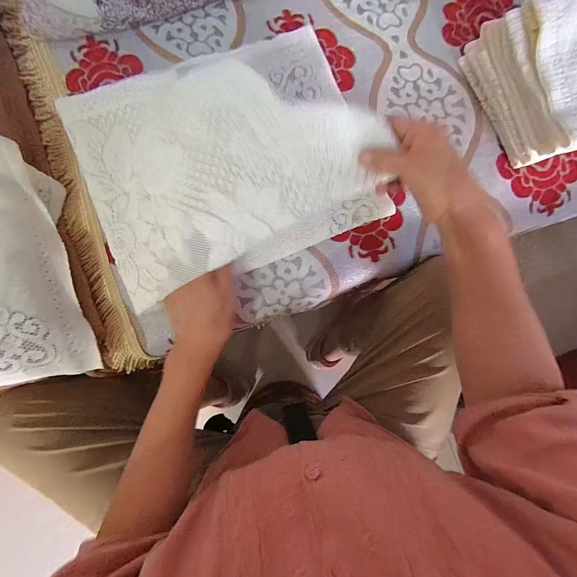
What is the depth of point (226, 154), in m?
0.292
